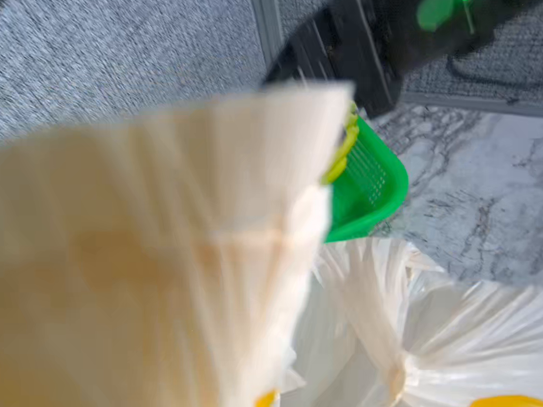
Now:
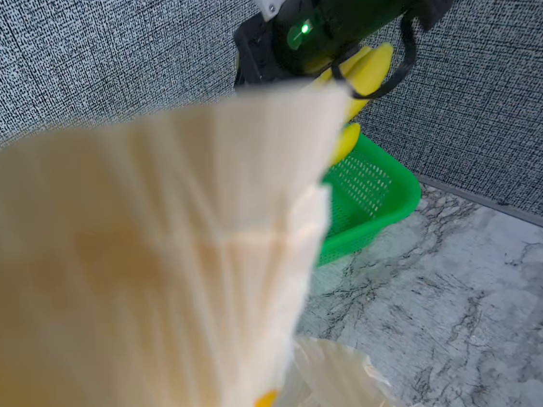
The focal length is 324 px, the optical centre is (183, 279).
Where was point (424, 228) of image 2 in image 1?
[430, 151]
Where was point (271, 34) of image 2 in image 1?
moved
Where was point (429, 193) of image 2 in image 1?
[432, 115]
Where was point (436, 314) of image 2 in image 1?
[449, 231]
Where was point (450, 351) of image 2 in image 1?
[465, 262]
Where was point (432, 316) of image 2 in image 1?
[446, 233]
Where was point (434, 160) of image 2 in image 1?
[435, 76]
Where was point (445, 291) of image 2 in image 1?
[456, 207]
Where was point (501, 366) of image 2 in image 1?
[514, 264]
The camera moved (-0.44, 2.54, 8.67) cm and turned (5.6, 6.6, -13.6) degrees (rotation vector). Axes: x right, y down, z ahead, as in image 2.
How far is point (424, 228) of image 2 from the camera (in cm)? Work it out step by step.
Same point in image 1: (430, 151)
Lens distortion: small, but non-square pixels can throw off triangulation
Depth ~ 51.1 cm
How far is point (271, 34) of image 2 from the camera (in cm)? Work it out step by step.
Same point in image 1: it moved, so can't triangulate
Depth ~ 24.4 cm
